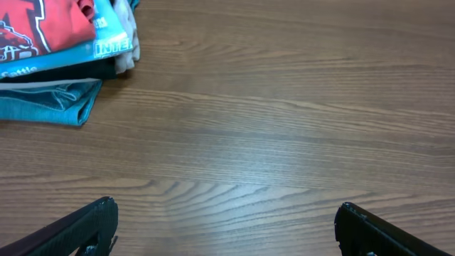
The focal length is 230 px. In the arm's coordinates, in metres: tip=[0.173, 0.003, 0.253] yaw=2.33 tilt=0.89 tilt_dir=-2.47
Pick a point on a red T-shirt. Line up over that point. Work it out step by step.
Red T-shirt: pixel (45, 25)
Where the gripper would land: (208, 226)
Gap right in the image ≈ -0.193 m
Gap up in the image ≈ 0.199 m
Image right, in the arm's axes = (cos(yaw), sin(yaw)) = (cos(2.33), sin(2.33)) = (-0.688, 0.725)
Image up, in the arm's axes = (-sin(yaw), cos(yaw)) = (-0.725, -0.688)
Move = gap right × image right + gap up × image up = -0.193 × (-0.688, 0.725) + 0.199 × (-0.725, -0.688) = (-0.011, -0.277) m
Target = tip + move = (0.173, 0.003) + (-0.011, -0.277) = (0.162, -0.274) m
Length of the move = √((-0.011)² + (-0.277)²) = 0.277 m
Lined up to begin with (within 0.02 m)? 0.277 ≥ 0.02, so no
